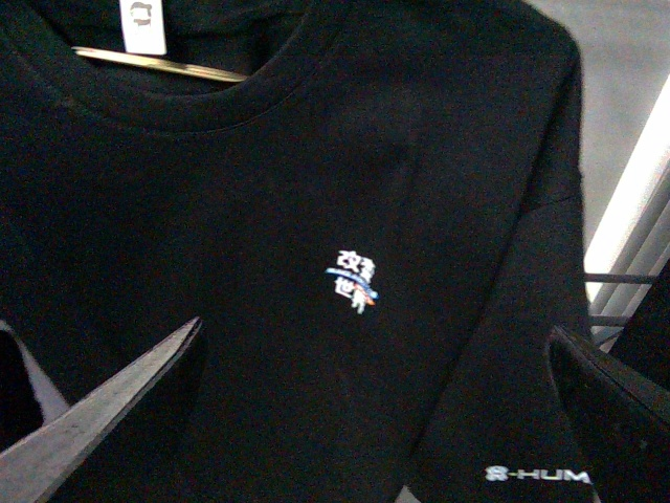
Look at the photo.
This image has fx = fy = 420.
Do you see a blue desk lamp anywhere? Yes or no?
No

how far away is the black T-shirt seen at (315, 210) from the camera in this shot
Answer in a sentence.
Along the camera's viewing axis, the black T-shirt seen at (315, 210) is 24 cm out.

